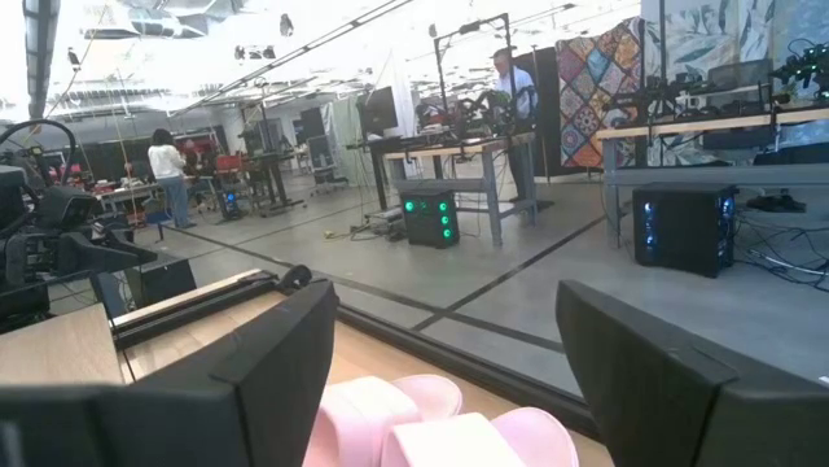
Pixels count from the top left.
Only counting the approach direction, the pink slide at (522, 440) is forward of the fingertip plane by 13 cm.
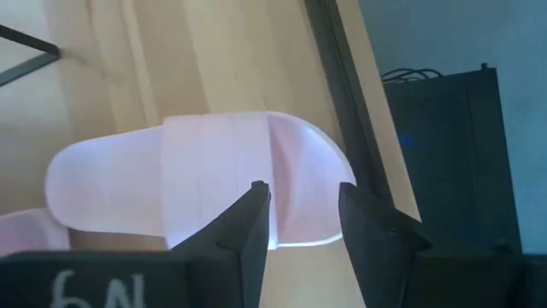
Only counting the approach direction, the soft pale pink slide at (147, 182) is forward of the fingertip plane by 11 cm.
